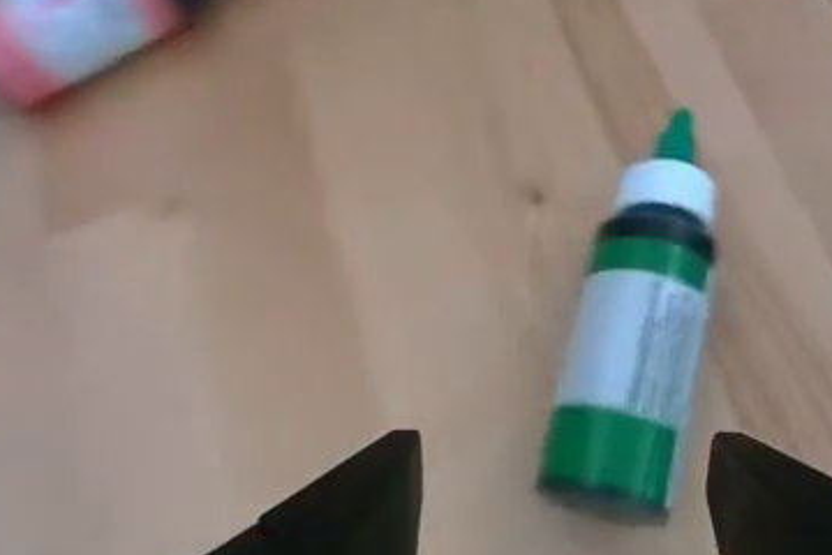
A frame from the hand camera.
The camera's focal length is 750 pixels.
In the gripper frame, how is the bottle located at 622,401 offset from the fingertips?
It's 21mm right, 22mm down and 70mm forward.
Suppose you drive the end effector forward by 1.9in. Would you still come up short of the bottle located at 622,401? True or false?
true
